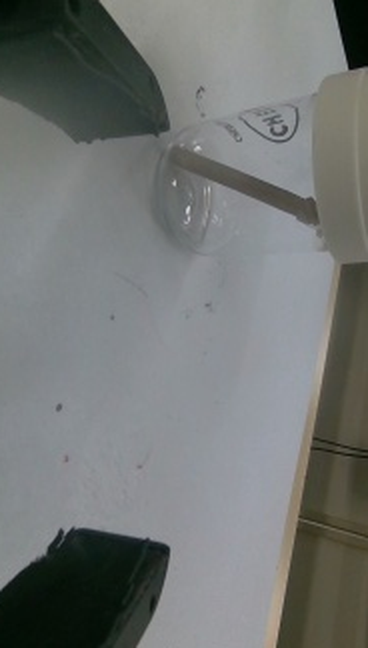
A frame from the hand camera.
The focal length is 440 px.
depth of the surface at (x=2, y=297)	0.152 meters.
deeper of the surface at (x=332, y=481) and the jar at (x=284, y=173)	The surface at (x=332, y=481).
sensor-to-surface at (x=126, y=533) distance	0.214 meters.
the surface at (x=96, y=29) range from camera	0.058 meters.
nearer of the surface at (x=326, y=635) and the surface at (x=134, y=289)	The surface at (x=134, y=289).
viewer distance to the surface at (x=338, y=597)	1.296 meters.
